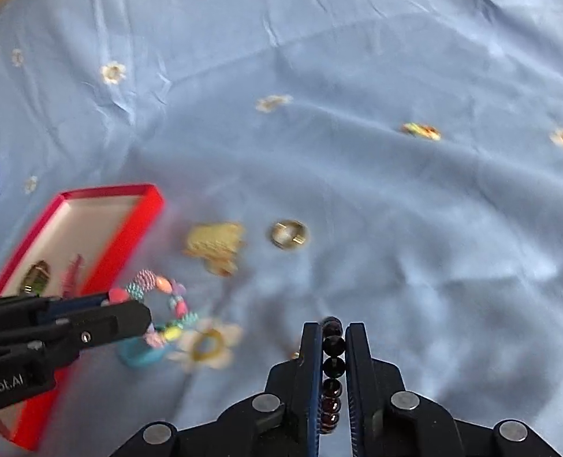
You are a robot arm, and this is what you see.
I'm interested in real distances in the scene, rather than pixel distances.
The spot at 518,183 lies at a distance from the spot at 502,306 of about 9.0 centimetres.
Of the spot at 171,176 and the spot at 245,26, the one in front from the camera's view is the spot at 171,176.
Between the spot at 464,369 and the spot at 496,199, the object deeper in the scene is the spot at 496,199.
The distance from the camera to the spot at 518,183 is 19.4 centimetres.
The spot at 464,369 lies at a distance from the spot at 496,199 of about 11.4 centimetres.
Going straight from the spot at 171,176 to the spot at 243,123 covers 10.5 centimetres.
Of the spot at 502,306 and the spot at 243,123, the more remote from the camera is the spot at 243,123.
